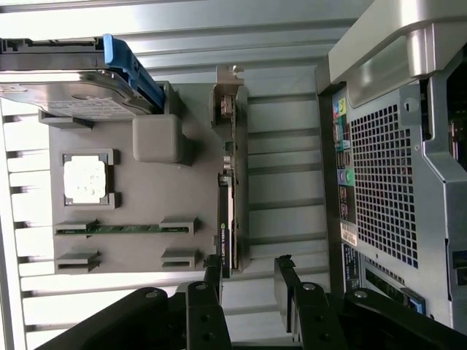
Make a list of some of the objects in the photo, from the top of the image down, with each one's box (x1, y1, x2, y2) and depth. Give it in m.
silver computer case: [316, 0, 467, 333], 0.186 m
hard drive: [0, 34, 164, 120], 0.175 m
gray plastic block: [156, 81, 182, 117], 0.289 m
gray plastic block: [39, 110, 94, 130], 0.280 m
gray plastic block: [132, 114, 191, 165], 0.177 m
gray plastic block: [61, 149, 119, 166], 0.304 m
CPU processor: [62, 149, 118, 209], 0.299 m
gray plastic block: [64, 193, 121, 211], 0.305 m
gray plastic block: [159, 217, 197, 236], 0.295 m
gray plastic block: [53, 220, 97, 232], 0.291 m
green RAM stick: [57, 225, 188, 236], 0.299 m
gray plastic block: [161, 250, 197, 271], 0.297 m
gray plastic block: [55, 251, 100, 274], 0.293 m

